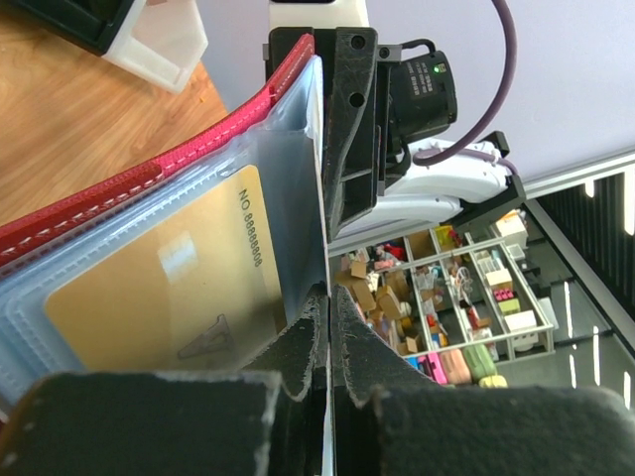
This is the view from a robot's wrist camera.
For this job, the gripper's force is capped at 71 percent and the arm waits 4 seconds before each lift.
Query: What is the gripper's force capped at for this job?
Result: The gripper's force is capped at 71 percent.
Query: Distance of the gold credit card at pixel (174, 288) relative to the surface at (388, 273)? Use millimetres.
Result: 5011 mm
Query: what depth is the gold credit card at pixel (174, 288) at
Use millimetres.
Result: 105 mm
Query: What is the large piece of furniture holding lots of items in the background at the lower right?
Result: A shelving unit
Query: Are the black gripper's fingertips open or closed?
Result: Closed on the sleeve's edge
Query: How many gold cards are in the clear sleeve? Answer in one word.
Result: One
